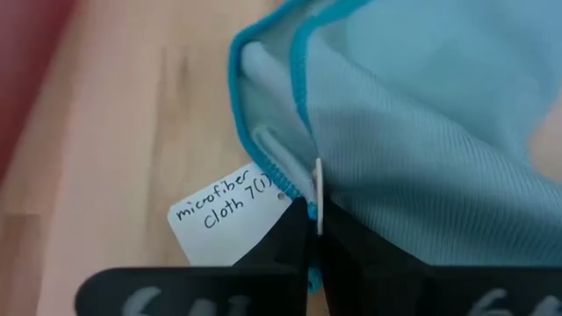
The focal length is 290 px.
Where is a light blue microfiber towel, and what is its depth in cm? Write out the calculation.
Pixel: (400, 88)
Opposite edges: (239, 132), (530, 132)
Span in pixels = 530 - 239 = 291 px
True span: about 11.0 cm
Distance = focal length * true span / span in pixels = 290 * 11.0 / 291 = 11.0 cm
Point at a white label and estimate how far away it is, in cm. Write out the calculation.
Pixel: (221, 219)
Opposite edges: (181, 246), (281, 191)
Span in pixels = sqrt((281 - 181)^2 + (246 - 191)^2) = 114 px
True span: about 4.4 cm
Distance = focal length * true span / span in pixels = 290 * 4.4 / 114 = 11.2 cm
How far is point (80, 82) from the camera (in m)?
0.125
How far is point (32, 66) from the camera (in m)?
0.129
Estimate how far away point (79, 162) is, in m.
0.119
